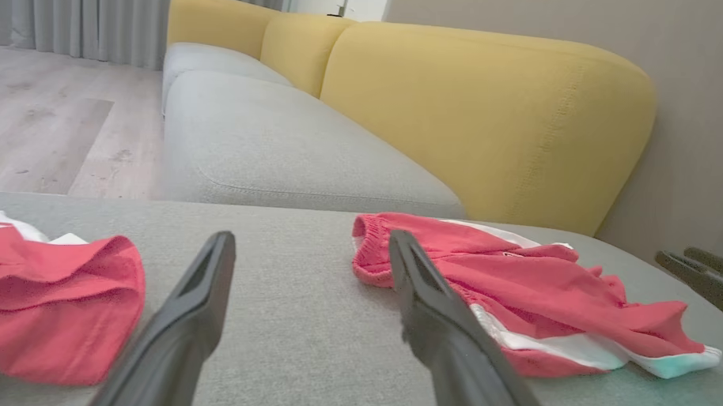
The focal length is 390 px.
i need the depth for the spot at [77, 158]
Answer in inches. ~48.3 in
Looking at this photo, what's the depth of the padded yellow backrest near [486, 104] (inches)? ~34.0 in
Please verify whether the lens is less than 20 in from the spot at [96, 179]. nope
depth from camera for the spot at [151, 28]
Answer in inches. ~118.9 in
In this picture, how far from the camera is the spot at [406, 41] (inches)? ~46.1 in
